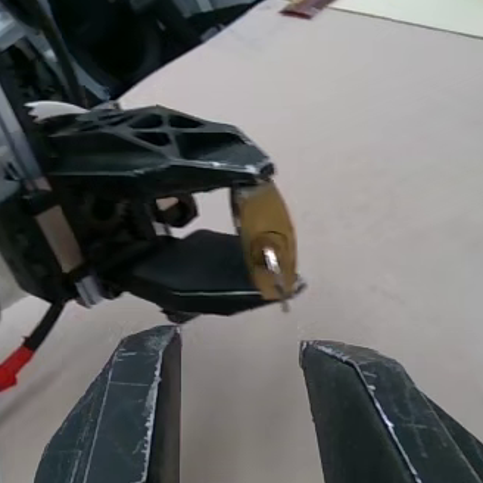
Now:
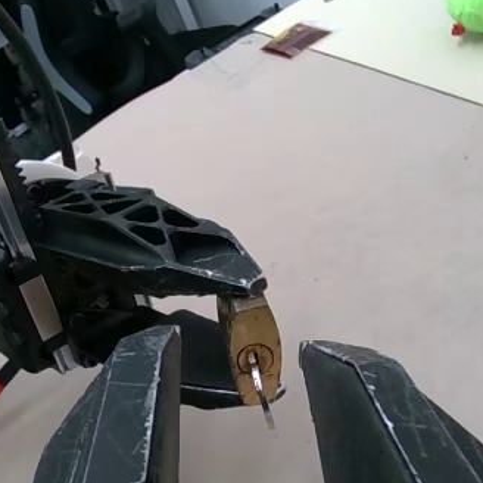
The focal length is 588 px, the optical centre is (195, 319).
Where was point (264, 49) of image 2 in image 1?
[282, 12]
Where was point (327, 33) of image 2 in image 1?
out of view
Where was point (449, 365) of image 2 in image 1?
out of view
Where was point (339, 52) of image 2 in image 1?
[360, 7]
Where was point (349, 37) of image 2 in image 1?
out of view
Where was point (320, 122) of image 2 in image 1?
[342, 78]
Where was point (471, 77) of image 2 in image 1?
out of view
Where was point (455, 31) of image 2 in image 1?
out of view
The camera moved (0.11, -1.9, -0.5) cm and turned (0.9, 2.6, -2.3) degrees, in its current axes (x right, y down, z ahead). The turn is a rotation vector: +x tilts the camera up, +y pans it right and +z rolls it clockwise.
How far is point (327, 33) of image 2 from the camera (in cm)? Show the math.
Same point in image 1: out of view, so can't triangulate
Depth by eye ≈ 57.2 cm
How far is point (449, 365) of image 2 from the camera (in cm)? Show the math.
Same point in image 1: out of view, so can't triangulate
Depth by eye ≈ 24.3 cm
